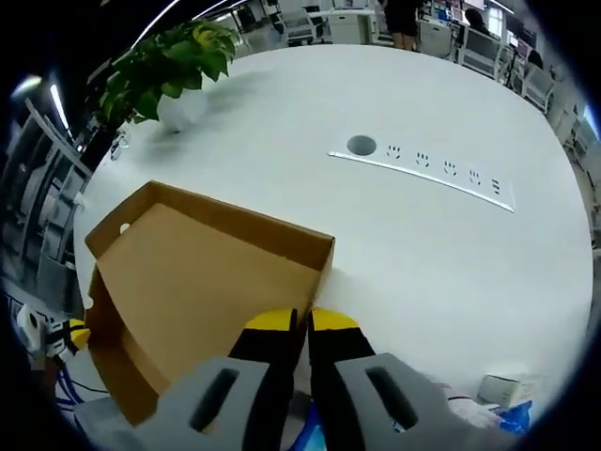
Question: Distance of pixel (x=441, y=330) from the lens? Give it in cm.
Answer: 13.5

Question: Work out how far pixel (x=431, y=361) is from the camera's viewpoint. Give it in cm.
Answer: 12.3

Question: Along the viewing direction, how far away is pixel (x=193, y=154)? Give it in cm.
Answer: 34.4

